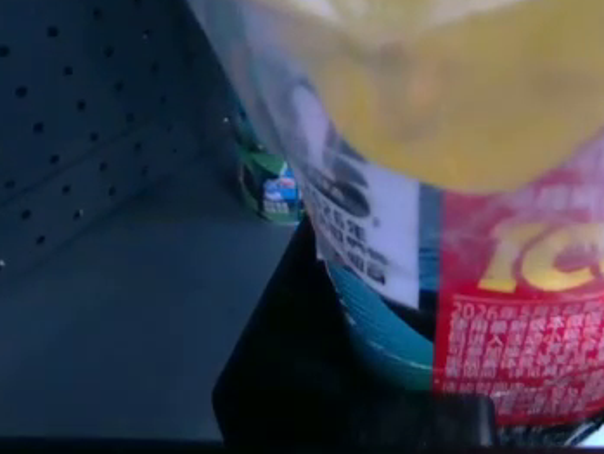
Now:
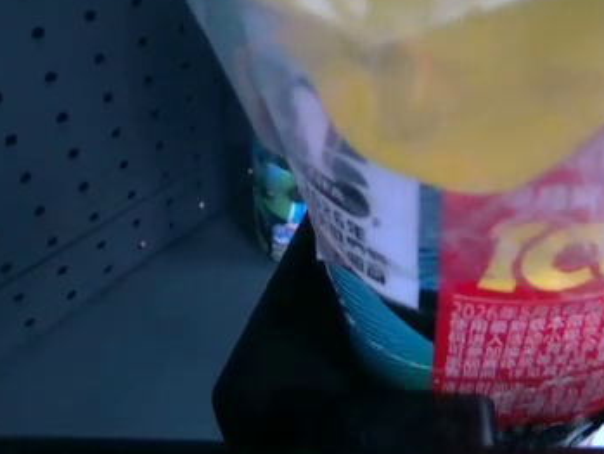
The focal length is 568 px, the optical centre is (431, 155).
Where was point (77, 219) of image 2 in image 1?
[36, 161]
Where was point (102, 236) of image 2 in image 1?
[67, 180]
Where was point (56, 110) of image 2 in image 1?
out of view
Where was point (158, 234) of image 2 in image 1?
[129, 180]
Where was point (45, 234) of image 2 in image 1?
[3, 176]
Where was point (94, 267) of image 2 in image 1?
[61, 212]
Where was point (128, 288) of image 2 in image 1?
[101, 234]
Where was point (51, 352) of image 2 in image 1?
[21, 296]
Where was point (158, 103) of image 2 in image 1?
[113, 40]
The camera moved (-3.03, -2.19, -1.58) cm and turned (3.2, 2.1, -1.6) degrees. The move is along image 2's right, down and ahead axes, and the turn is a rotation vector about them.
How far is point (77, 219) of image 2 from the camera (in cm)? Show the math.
In image 1: (36, 161)
Lens distortion: small
With the camera's turn undone = (36, 161) rotated by (-3.2, -2.1, 1.6) degrees = (3, 182)
Shift in x = 3 − 77 = -74 px
Pixels from centre = 3 − 431 = -428 px
Depth = (focal length × move right − pixels from centre × move ahead) ÷ shift = (568 × (-3.03) − (-428) × (-1.58)) ÷ (-74) = (-1721.04 − 676.24) ÷ (-74) = -2397.28 ÷ (-74) = 32.4 cm
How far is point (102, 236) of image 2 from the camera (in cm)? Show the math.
In image 1: (67, 180)
Lens distortion: small
With the camera's turn undone = (67, 180) rotated by (-3.2, -2.1, 1.6) degrees = (34, 202)
Shift in x = 34 − 102 = -68 px
Pixels from centre = 34 − 431 = -397 px
Depth = (focal length × move right − pixels from centre × move ahead) ÷ shift = (568 × (-3.03) − (-397) × (-1.58)) ÷ (-68) = (-1721.04 − 627.26) ÷ (-68) = -2348.3 ÷ (-68) = 34.5 cm
